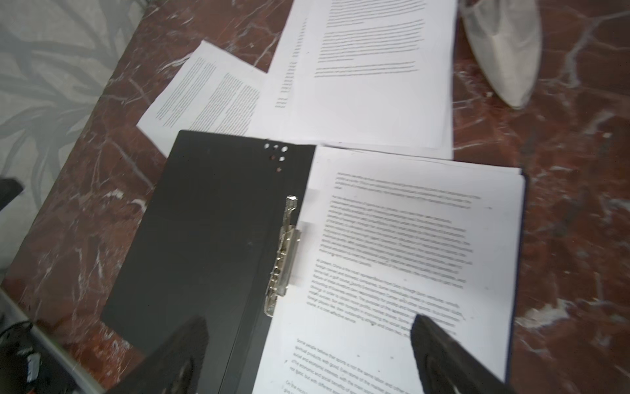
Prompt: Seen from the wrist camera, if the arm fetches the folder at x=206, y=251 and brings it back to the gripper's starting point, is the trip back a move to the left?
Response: No

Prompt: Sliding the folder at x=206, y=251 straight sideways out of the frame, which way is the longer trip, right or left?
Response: Right

